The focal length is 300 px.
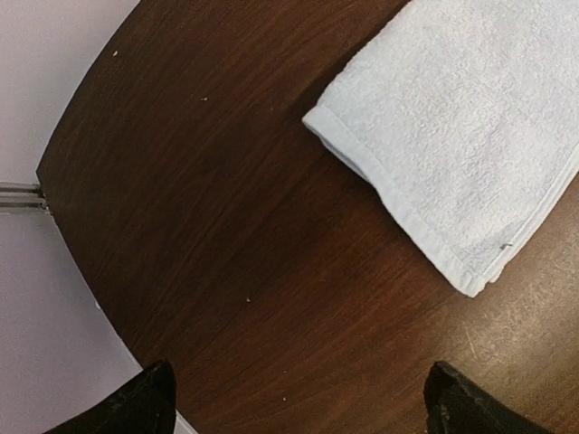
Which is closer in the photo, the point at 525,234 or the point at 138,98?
the point at 525,234

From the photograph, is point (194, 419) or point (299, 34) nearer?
point (299, 34)

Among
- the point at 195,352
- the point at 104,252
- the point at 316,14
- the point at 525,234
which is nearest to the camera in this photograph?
the point at 525,234

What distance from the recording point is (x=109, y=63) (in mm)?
264

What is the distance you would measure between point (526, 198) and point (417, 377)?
0.143m

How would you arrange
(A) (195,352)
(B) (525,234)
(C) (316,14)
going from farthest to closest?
1. (A) (195,352)
2. (C) (316,14)
3. (B) (525,234)

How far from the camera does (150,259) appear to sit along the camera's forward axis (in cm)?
24.6

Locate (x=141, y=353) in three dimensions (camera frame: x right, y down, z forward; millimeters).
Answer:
(-154, 126, 256)

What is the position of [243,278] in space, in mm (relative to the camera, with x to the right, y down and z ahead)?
(-40, 39, 221)

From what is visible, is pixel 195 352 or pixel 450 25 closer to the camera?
pixel 450 25

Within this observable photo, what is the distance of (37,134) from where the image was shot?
28.1 cm

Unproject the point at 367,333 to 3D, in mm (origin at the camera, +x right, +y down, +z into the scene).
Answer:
(48, 73, 196)

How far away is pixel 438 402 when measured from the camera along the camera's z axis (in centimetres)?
8.1

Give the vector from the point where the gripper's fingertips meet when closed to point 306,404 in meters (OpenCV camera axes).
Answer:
(0.006, 0.086, 0.117)

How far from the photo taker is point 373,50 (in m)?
0.175

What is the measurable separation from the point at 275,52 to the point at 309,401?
0.891 feet

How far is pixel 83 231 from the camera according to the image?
0.903 ft

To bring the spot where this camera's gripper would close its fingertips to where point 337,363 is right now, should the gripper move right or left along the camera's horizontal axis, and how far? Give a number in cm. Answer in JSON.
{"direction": "right", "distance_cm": 2.8}

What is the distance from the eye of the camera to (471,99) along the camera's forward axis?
6.38 inches

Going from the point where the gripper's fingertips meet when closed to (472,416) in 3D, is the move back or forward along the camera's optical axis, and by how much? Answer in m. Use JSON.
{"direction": "back", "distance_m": 0.032}

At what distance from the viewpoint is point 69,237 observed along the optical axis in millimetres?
284

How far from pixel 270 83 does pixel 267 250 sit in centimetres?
12.4

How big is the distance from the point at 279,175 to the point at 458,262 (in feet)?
0.436

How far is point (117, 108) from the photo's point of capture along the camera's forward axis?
0.258 meters

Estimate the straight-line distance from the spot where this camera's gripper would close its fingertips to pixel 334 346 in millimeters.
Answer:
117

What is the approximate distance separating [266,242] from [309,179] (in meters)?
0.054

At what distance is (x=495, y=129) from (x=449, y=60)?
0.180ft
